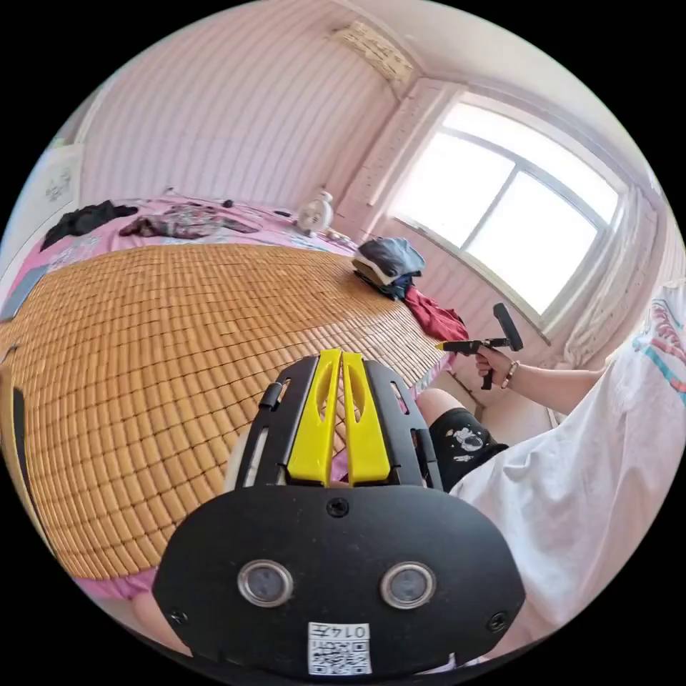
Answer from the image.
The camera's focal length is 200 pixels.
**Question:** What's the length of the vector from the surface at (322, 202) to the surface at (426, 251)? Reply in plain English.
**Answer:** The Euclidean distance from the surface at (322, 202) to the surface at (426, 251) measures 1.15 m.

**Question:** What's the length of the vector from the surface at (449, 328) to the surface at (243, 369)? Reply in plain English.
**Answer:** The Euclidean distance from the surface at (449, 328) to the surface at (243, 369) measures 0.96 m.

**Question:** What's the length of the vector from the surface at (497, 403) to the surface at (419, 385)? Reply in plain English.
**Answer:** The Euclidean distance from the surface at (497, 403) to the surface at (419, 385) measures 1.80 m.

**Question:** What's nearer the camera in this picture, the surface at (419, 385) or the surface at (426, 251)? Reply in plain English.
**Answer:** Depth-wise, of the surface at (419, 385) and the surface at (426, 251), the nearer is the surface at (419, 385).

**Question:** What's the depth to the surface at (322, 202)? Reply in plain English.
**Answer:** The distance from the camera to the surface at (322, 202) is 1.15 m.

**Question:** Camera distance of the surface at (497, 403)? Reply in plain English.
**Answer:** In this image, the depth of the surface at (497, 403) is roughly 1.70 m.

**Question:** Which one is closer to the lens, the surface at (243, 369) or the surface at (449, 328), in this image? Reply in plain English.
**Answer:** In the comparison between the surface at (243, 369) and the surface at (449, 328), the closer to the camera is the surface at (243, 369).

